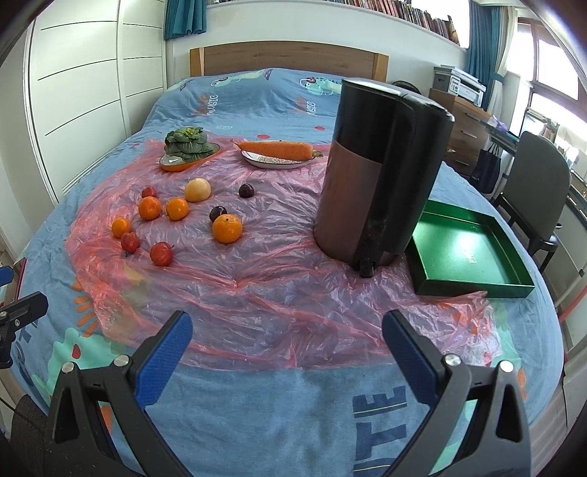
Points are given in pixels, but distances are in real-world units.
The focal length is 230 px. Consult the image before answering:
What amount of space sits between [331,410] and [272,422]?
0.189ft

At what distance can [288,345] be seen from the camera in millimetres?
217

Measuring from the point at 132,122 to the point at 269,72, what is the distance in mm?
979

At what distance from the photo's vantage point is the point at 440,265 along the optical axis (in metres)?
0.304

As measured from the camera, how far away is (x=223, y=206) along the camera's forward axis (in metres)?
0.377

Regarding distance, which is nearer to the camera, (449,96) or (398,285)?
(398,285)

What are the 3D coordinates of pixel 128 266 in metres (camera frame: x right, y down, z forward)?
(-0.237, 0.030, 0.278)

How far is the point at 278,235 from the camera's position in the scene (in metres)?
0.335

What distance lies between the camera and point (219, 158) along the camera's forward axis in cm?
50.1

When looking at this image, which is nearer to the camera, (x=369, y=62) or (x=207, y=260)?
(x=207, y=260)

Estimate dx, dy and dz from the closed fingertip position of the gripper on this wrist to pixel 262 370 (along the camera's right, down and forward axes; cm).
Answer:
(-2.5, 8.7, 7.0)

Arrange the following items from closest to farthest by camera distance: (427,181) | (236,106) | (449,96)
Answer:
(427,181)
(236,106)
(449,96)

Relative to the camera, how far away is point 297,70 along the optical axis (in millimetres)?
1122

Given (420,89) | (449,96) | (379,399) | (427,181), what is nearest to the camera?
(427,181)

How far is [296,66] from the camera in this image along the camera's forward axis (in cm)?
131.0

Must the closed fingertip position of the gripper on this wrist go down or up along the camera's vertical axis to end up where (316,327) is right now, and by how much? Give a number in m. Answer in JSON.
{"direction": "down", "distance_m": 0.050}

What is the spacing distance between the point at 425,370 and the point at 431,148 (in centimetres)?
14.7

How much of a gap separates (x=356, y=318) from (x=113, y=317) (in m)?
0.300

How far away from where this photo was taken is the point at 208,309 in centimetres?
24.2

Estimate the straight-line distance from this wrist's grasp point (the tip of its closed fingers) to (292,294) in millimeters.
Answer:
130

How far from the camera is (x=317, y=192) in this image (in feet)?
1.347

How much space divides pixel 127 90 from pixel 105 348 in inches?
63.31

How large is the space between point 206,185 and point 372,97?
33.4cm

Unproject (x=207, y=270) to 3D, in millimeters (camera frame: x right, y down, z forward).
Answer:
(-106, 32, 285)

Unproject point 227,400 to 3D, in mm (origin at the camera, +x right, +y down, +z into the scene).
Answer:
(-57, 148, 174)

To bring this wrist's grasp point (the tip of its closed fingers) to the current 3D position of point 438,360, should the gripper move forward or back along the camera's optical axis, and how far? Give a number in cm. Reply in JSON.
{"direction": "back", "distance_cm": 6.8}

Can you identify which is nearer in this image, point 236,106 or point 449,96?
point 236,106
